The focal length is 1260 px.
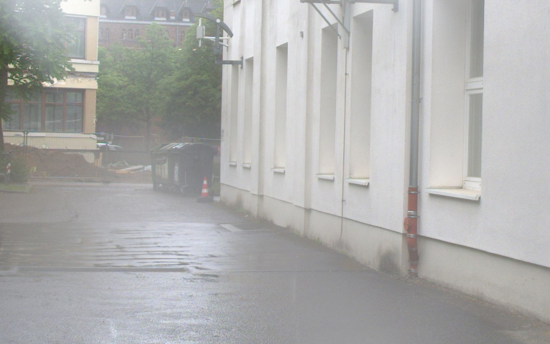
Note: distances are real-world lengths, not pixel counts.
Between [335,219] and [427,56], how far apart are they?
16.3ft

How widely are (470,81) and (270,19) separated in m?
10.7

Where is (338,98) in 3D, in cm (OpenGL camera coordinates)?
(99, 113, -1961)

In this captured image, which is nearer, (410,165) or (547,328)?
(547,328)

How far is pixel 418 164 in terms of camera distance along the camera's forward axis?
14970 mm

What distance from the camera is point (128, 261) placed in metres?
17.0

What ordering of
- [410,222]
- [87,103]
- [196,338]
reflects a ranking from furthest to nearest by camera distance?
1. [87,103]
2. [410,222]
3. [196,338]

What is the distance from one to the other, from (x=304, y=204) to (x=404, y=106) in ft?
19.5

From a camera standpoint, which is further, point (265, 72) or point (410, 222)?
point (265, 72)

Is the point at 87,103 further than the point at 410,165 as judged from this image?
Yes

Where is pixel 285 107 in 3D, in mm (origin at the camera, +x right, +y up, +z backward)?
(201, 1197, -23498)

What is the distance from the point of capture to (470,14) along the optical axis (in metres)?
14.4

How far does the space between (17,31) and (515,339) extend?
30.5 meters

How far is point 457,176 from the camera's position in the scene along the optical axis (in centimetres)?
1442

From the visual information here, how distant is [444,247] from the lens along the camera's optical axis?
14331 millimetres

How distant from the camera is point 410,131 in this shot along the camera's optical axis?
593 inches

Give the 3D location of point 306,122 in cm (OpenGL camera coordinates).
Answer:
(52, 82, -2097)

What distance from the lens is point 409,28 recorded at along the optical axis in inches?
601

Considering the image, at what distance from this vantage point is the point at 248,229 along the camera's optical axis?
73.3ft

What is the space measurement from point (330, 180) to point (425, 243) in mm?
4833

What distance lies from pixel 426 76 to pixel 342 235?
14.7ft

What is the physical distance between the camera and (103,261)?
1709 centimetres

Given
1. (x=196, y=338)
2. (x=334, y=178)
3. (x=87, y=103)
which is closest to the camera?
(x=196, y=338)
